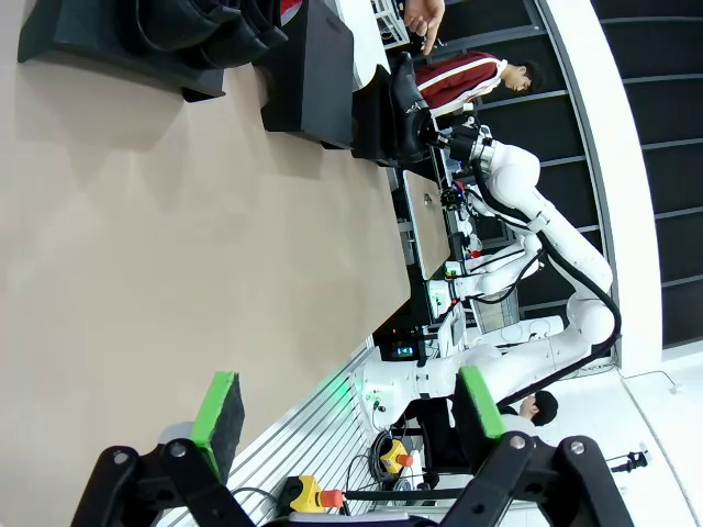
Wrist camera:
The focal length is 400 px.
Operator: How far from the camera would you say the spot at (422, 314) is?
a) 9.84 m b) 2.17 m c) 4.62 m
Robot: b) 2.17 m
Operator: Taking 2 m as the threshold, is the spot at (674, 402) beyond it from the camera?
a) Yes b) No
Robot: a) Yes
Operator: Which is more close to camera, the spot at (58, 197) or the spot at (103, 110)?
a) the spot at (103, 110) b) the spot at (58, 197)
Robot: b) the spot at (58, 197)
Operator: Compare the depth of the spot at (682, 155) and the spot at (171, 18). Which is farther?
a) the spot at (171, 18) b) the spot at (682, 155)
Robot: b) the spot at (682, 155)
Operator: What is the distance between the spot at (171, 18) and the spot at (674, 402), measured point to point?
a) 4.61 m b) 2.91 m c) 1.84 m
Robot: a) 4.61 m
